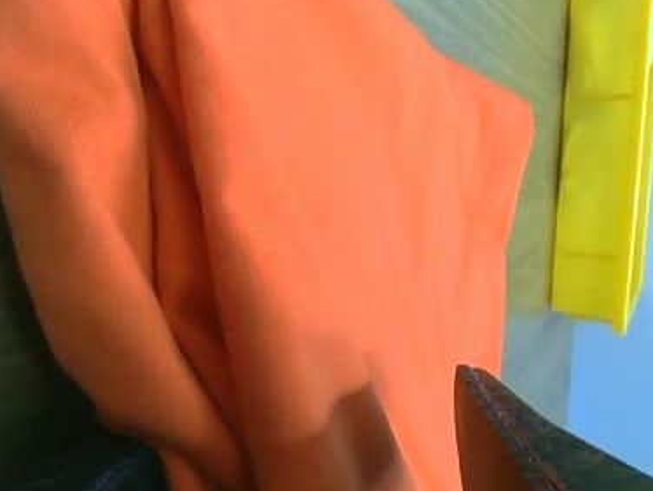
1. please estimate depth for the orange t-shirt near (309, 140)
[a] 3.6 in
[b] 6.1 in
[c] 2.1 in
b
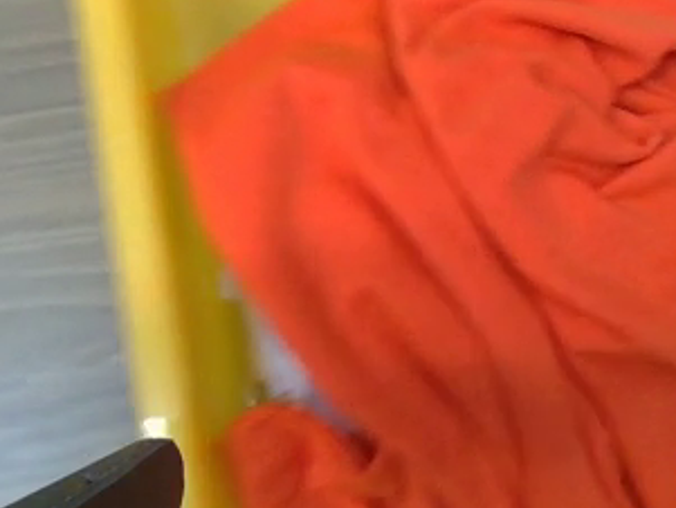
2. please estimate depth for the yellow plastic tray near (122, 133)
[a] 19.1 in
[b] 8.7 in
b
